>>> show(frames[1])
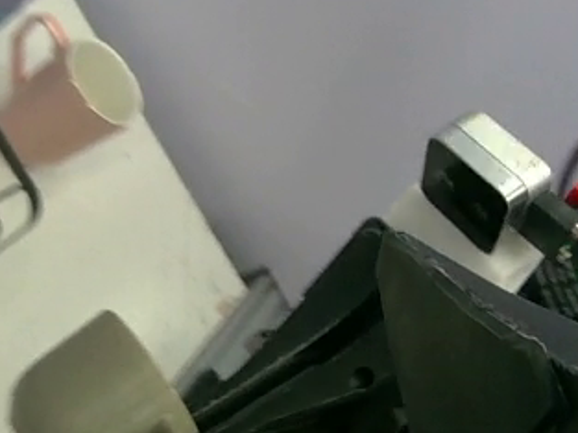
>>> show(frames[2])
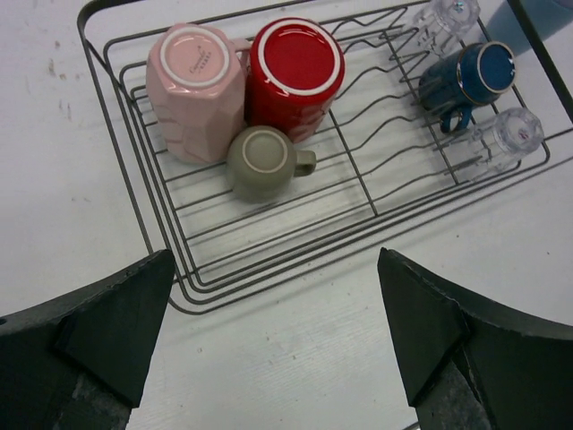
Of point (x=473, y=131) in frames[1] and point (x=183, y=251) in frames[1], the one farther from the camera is point (x=183, y=251) in frames[1].
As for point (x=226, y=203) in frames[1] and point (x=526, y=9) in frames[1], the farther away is point (x=226, y=203) in frames[1].
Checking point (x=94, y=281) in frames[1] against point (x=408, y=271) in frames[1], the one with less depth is point (x=408, y=271) in frames[1].
